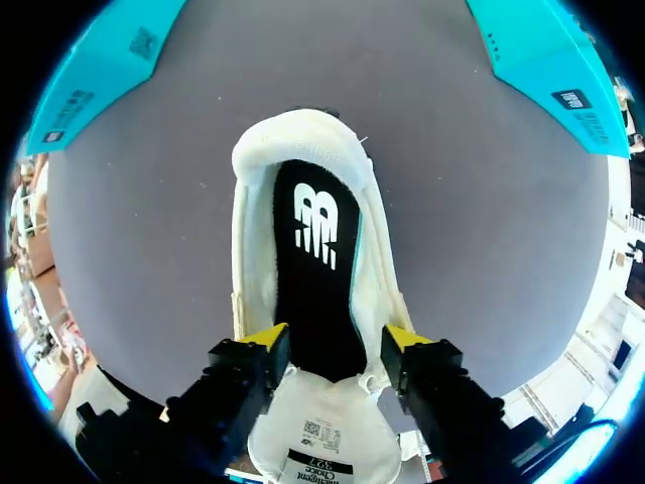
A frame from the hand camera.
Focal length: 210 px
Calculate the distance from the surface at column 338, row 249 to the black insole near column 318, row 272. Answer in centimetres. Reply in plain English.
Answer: The black insole near column 318, row 272 lies at a distance from the surface at column 338, row 249 of about 2.2 cm.
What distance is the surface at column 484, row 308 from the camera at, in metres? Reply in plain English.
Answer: The distance between the lens and the surface at column 484, row 308 is 0.221 m.
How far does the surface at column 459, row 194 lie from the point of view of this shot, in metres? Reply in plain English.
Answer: Looking through the camera, the surface at column 459, row 194 is about 0.177 m away.
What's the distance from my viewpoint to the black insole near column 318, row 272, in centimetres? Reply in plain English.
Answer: In this image, the depth of the black insole near column 318, row 272 is roughly 14.9 cm.
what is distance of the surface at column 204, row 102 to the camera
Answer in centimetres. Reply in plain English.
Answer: Looking through the camera, the surface at column 204, row 102 is about 13.7 cm away.
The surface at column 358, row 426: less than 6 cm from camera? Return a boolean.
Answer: false
